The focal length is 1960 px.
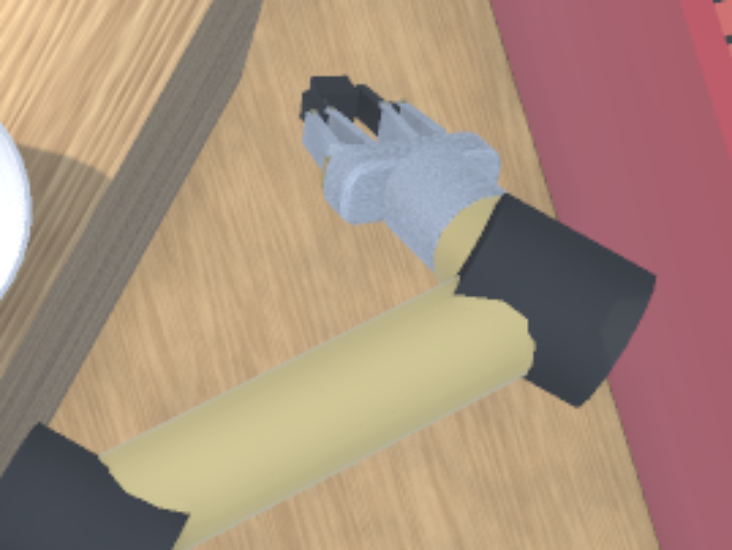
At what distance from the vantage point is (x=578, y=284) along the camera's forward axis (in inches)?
47.27

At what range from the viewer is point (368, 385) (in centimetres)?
116.2

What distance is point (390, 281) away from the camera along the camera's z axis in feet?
5.270

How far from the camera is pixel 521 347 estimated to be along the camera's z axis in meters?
1.201

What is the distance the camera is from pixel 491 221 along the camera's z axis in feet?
4.029

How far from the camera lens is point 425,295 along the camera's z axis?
1208 mm
